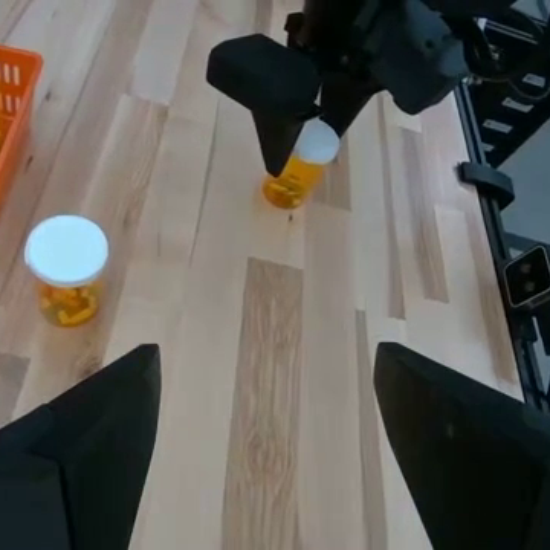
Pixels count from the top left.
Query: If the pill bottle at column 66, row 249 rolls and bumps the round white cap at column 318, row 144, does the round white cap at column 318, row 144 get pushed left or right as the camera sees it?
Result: right
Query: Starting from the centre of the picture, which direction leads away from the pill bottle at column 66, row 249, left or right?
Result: right
